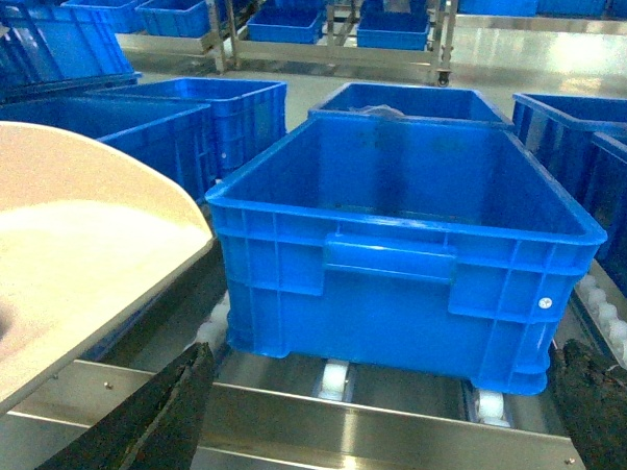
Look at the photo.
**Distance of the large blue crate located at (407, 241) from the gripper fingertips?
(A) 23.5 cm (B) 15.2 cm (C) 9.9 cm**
(A) 23.5 cm

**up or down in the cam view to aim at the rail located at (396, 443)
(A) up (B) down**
(B) down

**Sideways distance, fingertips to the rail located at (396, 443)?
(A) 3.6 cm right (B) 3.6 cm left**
(A) 3.6 cm right

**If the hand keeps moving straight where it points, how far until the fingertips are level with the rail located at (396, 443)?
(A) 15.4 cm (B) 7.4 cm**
(A) 15.4 cm

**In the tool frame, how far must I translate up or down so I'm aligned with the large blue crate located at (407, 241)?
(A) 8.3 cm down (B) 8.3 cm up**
(A) 8.3 cm down

